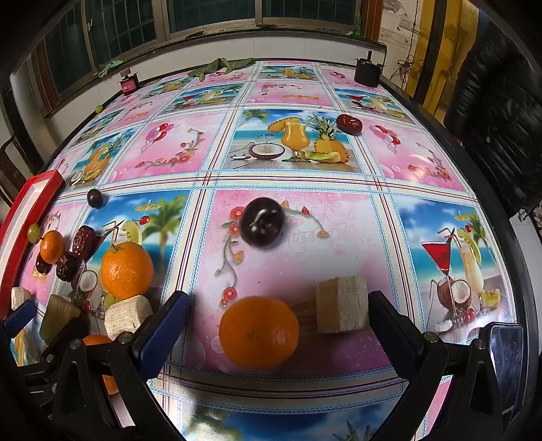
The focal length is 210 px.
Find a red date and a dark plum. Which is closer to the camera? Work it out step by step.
Red date: pixel (349, 123), depth ≈ 19.9 cm
Dark plum: pixel (262, 221), depth ≈ 11.7 cm
Depths: 11.7 < 19.9
Closer to the camera: dark plum
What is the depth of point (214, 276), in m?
0.12
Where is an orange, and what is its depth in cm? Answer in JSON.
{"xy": [258, 331], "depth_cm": 7.7}
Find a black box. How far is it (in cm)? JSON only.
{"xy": [368, 73], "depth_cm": 32.3}
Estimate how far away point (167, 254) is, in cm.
12.9
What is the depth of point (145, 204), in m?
0.15
